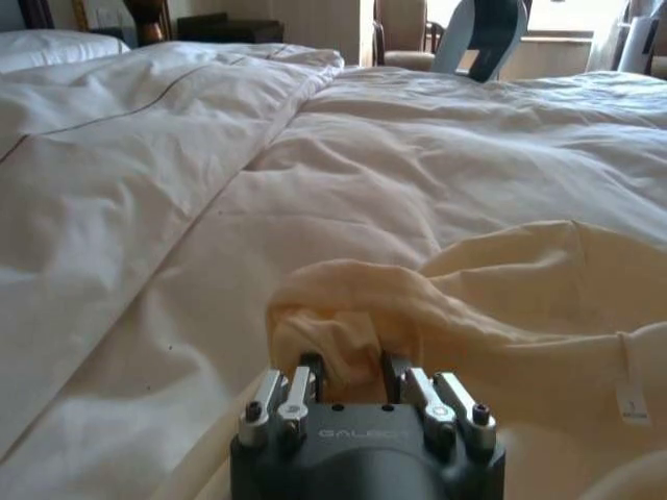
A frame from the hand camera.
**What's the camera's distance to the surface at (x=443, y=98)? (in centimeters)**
84.9cm.

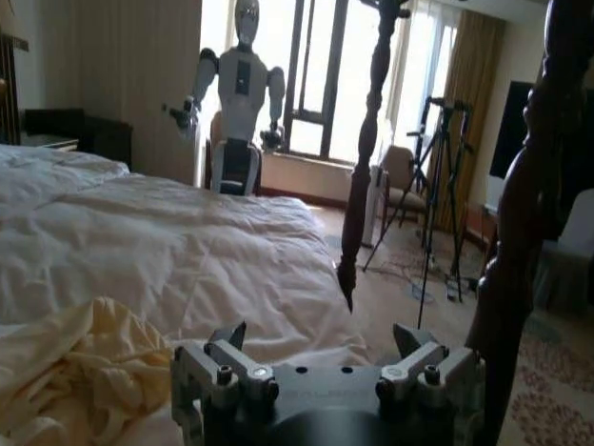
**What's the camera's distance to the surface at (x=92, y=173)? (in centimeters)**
144.6cm.

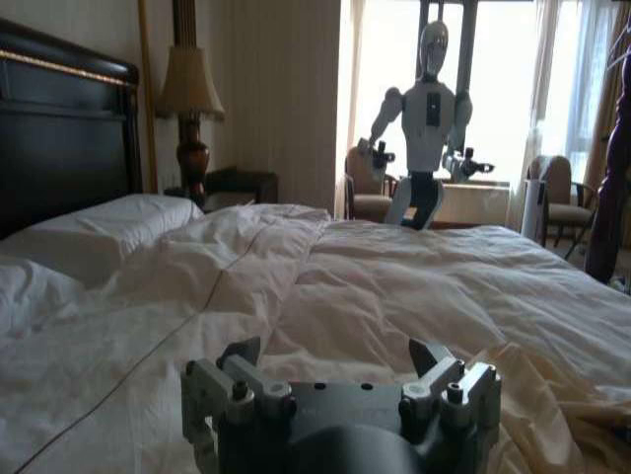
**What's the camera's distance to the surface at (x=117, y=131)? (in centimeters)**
168.3cm.

